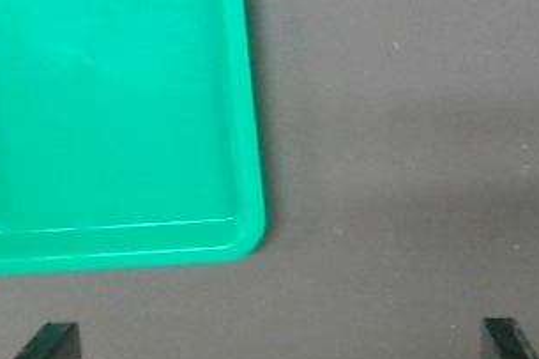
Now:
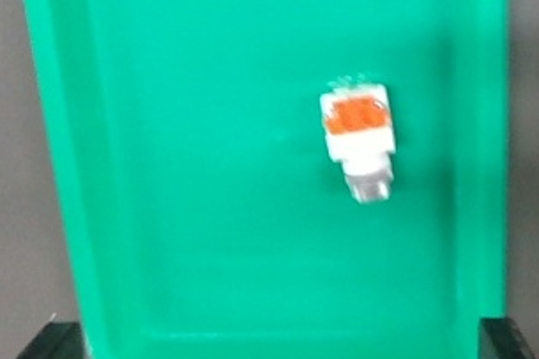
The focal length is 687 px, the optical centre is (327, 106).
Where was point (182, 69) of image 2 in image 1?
[10, 9]
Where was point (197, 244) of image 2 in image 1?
[29, 152]
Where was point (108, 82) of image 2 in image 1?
out of view
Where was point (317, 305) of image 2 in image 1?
[127, 199]
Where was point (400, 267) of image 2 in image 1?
[190, 166]
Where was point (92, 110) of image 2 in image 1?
out of view
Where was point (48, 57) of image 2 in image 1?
out of view
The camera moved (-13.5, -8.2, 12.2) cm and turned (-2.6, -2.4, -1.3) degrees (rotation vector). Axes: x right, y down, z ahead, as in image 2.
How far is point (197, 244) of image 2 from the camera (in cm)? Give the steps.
Same point in image 1: (29, 152)
Lens distortion: small
With the camera's turn undone = (29, 152) rotated by (2.6, 2.4, 1.3) degrees = (62, 114)
Parallax in x = 62 - 197 = -135 px
Pixels from centre = 62 - 327 = -265 px
Depth = (focal length * move right - pixels from centre * move ahead) / parallax = (687 * (-13.5) - (-265) * 12.2) / (-135) = (-9274.5 - (-3233)) / (-135) = -6041.5 / (-135) = 44.8 cm
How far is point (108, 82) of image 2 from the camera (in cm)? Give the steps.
Same point in image 1: out of view, so can't triangulate
Depth by eye ~ 41.8 cm
